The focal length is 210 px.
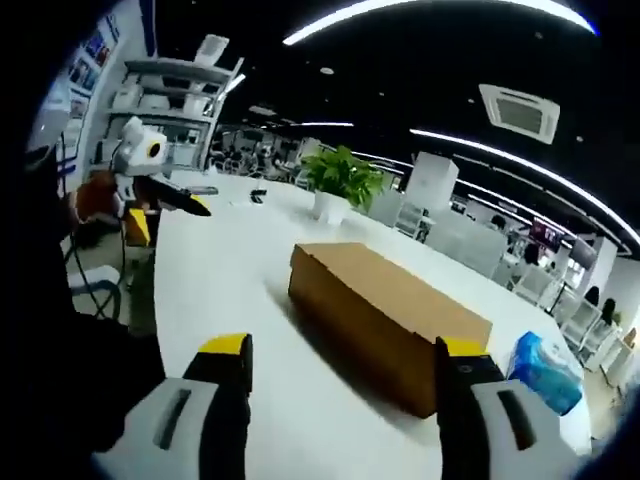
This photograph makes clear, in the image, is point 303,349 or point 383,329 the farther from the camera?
point 303,349

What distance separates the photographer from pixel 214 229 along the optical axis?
0.484 metres

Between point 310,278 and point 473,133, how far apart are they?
156.77 inches

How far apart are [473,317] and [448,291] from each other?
351mm

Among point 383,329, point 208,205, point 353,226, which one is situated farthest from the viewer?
point 353,226

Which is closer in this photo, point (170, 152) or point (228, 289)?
point (228, 289)

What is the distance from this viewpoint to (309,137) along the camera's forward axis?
503.7 cm

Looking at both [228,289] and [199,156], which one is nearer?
[228,289]

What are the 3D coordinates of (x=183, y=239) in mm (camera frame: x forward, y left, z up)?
(382, 341, 11)

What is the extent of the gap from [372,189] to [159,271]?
787mm

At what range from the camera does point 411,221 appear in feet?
10.899

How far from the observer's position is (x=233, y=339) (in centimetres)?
9.8

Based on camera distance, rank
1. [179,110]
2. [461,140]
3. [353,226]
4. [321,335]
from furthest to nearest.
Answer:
[461,140], [179,110], [353,226], [321,335]

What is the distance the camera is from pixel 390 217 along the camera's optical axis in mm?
1941

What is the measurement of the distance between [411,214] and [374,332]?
344.3 centimetres

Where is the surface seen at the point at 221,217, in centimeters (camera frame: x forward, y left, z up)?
(57.6, 35.2, 8.3)

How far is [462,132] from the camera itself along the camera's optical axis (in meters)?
2.908

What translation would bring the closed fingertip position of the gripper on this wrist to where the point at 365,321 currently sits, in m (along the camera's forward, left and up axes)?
(0.100, -0.022, -0.033)

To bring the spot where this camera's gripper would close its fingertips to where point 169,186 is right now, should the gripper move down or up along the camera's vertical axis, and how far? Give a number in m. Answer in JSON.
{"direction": "up", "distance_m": 0.145}

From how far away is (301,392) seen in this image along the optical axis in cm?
18.3

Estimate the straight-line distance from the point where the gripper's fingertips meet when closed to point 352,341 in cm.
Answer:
13.1

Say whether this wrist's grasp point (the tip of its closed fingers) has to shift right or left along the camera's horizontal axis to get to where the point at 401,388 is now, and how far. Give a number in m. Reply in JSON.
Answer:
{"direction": "right", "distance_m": 0.063}

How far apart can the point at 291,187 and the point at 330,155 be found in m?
0.996

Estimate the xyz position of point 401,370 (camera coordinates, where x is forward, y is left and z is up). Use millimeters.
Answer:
(190, -71, -136)

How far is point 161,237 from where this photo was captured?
35.1cm

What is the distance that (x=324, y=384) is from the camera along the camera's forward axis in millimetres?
201

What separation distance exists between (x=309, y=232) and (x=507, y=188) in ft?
18.474
